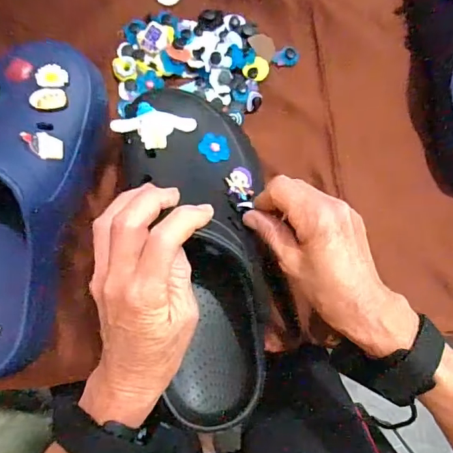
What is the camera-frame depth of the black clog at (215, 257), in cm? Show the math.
Edges: (172, 88), (239, 425)
Actual size across the line of sight ≈ 26.6 cm
Apparent size = √((239 - 172)² + (425 - 88)²) = 344 px
Focal length ≈ 440 px
Depth = focal length × actual size / apparent size = 440 × 26.6 / 344 = 34.0 cm
